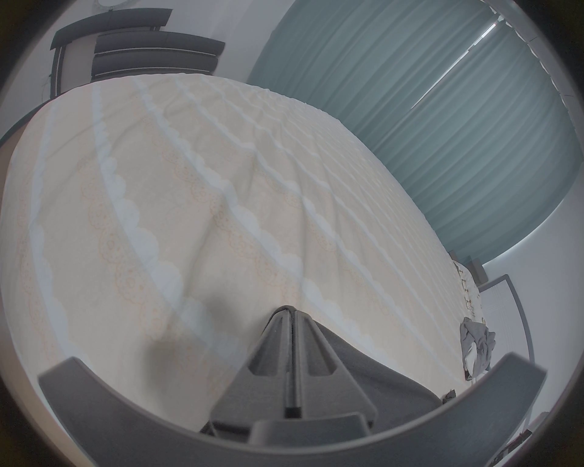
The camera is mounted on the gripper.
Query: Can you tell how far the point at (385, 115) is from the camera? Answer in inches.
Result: Approx. 39.4 in.
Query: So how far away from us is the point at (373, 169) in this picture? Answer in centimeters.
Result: Approx. 57.5 cm.
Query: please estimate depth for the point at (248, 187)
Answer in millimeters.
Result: Approx. 147 mm.
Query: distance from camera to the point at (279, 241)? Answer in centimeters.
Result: Approx. 13.5 cm.
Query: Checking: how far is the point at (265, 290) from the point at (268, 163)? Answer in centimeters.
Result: Approx. 15.1 cm.
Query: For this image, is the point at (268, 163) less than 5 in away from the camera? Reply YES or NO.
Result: NO.
